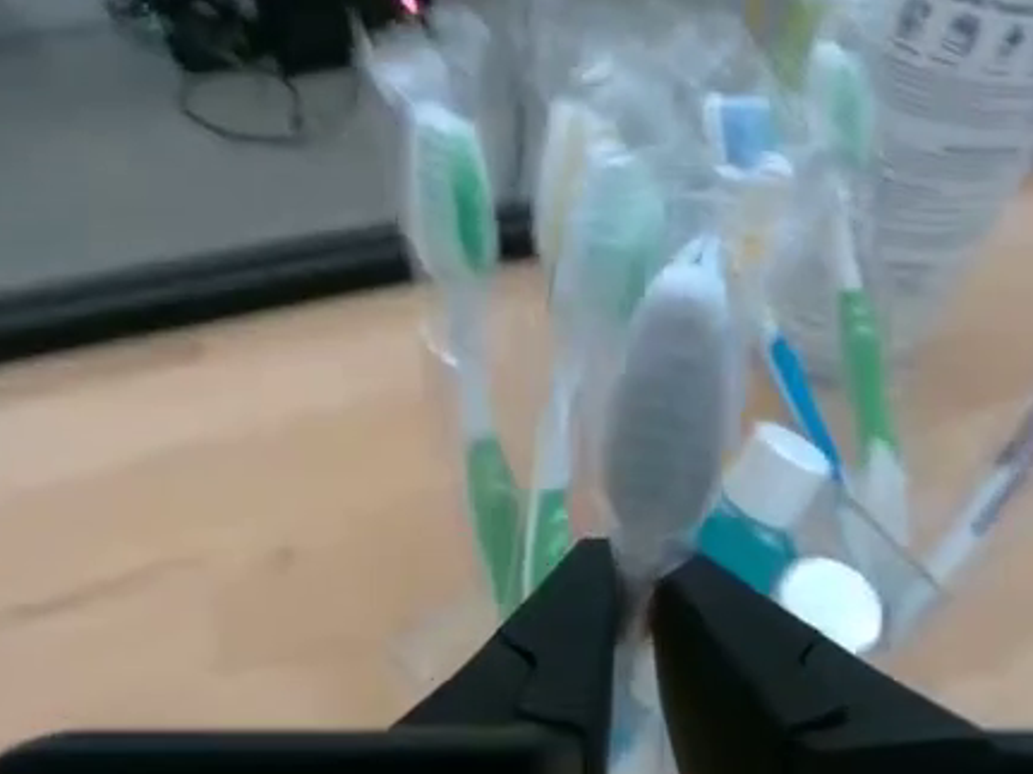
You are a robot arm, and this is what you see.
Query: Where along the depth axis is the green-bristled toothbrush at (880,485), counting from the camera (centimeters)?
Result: Around 24.3 centimeters
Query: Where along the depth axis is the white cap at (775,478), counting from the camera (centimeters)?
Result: Around 20.0 centimeters
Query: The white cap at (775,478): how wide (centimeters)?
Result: Around 2.1 centimeters
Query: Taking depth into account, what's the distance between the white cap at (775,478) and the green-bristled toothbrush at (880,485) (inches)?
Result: Around 2.5 inches
